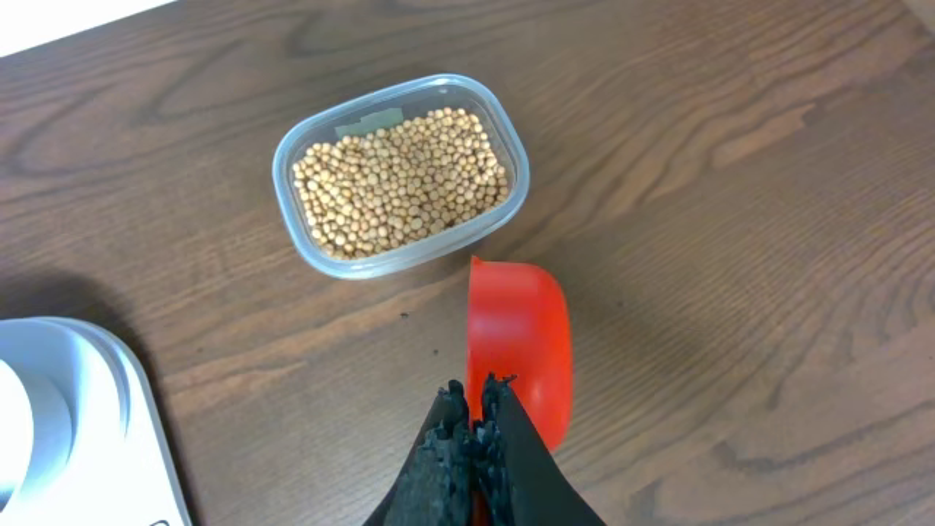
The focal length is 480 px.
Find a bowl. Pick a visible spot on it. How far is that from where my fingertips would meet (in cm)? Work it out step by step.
Where the fingertips would meet: at (462, 434), depth ≈ 9.5 cm
Bowl: at (403, 101), depth ≈ 33.0 cm
Ahead = object depth − fingertip depth = 33.0 − 9.5 = 23.5 cm
Right of the fingertips ≈ -4.1 cm
Down from the fingertips ≈ -14.5 cm
Distance = √(ahead² + right² + down²) = √(23.5² + (-4.1)² + (-14.5)²) = 27.9 cm
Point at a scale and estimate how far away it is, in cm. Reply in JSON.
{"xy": [114, 487], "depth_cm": 29.0}
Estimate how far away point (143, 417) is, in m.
0.30
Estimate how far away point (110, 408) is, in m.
0.29
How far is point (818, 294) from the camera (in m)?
0.37
